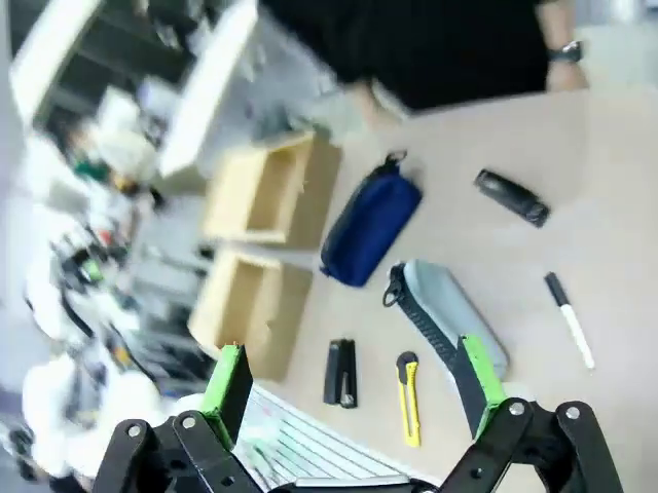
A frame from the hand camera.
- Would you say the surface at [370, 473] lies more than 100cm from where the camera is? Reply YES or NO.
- NO
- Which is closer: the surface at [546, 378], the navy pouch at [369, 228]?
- The closer one is the surface at [546, 378].
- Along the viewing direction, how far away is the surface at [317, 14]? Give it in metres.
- The surface at [317, 14] sits about 0.533m away.
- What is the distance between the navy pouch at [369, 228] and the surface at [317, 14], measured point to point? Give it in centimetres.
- Approximately 37.6cm.
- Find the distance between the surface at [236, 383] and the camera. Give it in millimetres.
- The camera is 126mm from the surface at [236, 383].
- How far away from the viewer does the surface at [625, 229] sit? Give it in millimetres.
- Depth: 359mm.
